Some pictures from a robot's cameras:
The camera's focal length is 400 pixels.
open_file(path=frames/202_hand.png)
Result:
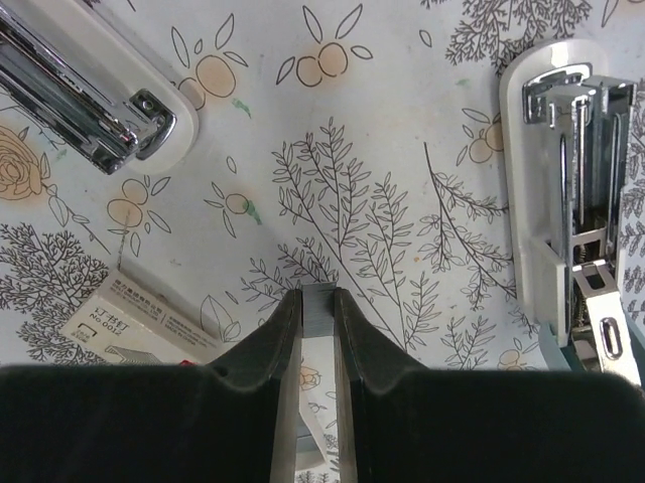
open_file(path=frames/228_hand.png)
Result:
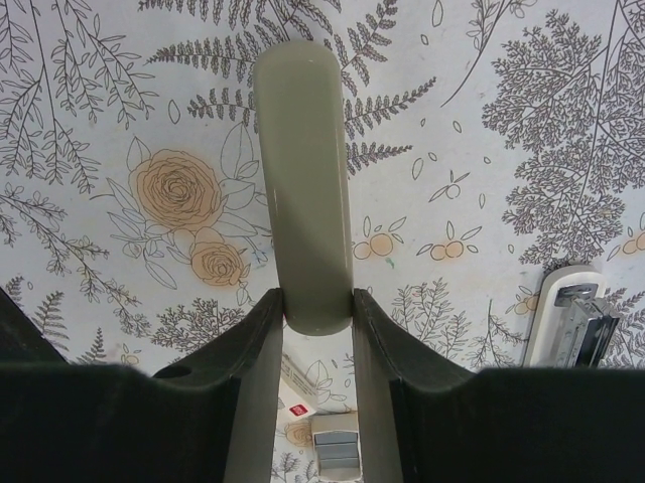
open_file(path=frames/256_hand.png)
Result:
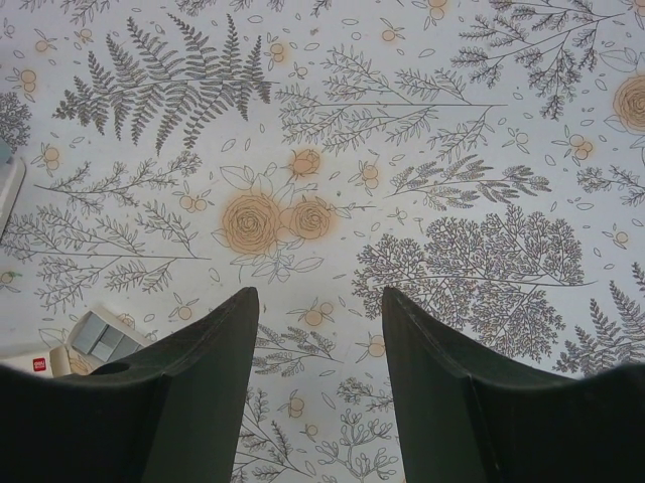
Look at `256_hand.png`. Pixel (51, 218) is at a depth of 27.9 centimeters.
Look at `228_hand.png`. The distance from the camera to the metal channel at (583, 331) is 18.5 centimeters.
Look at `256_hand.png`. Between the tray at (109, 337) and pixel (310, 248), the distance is 14.9 centimeters.
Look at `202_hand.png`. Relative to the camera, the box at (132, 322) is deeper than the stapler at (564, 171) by 3.4 centimeters.
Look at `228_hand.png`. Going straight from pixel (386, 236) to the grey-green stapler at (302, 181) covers 7.4 centimeters.
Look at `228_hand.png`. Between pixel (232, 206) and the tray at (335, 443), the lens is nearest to pixel (232, 206).
